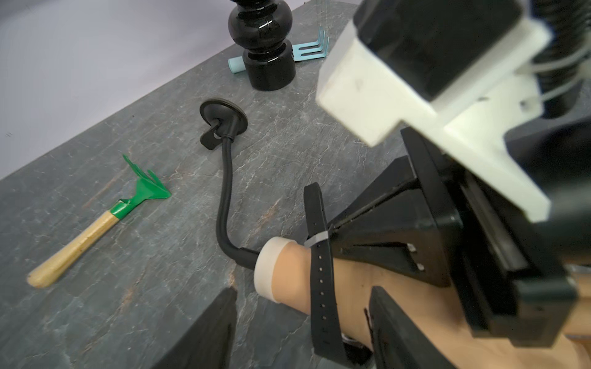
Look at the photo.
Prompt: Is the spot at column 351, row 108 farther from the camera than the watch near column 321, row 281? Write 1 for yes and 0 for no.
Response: 0

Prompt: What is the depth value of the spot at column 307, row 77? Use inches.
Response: Its depth is about 15.5 inches.

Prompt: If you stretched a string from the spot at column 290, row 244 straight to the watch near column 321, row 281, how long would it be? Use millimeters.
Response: That's roughly 40 millimeters.

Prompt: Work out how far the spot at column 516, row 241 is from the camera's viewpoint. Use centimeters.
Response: Around 7.3 centimeters.

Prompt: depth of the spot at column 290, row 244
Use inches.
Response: Somewhere near 6.2 inches.

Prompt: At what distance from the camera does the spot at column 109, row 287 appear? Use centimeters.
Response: The spot at column 109, row 287 sits about 22.7 centimeters away.

